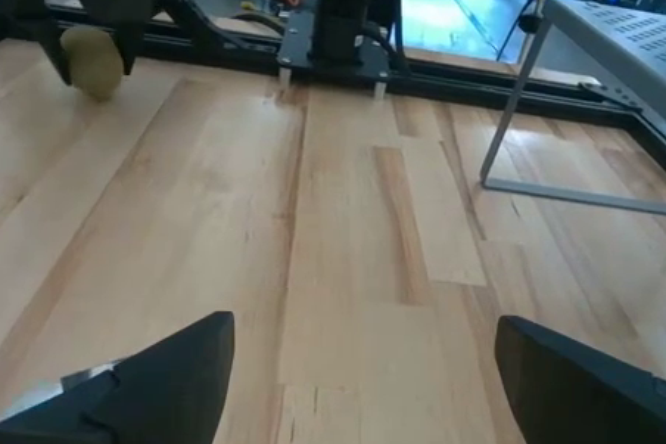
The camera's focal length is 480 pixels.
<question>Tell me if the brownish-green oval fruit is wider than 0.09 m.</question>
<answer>nope</answer>
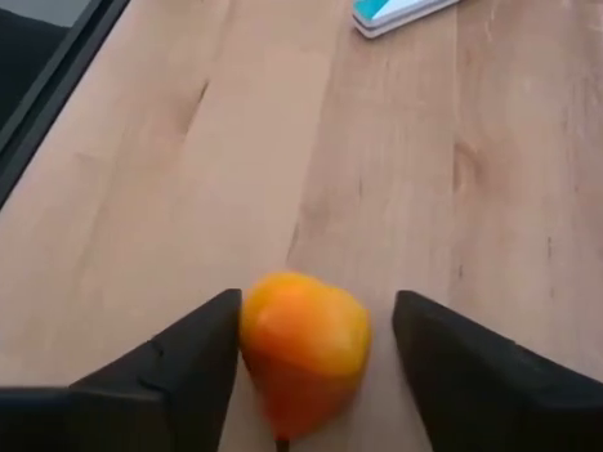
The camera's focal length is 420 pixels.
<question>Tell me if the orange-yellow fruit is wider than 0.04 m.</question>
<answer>nope</answer>
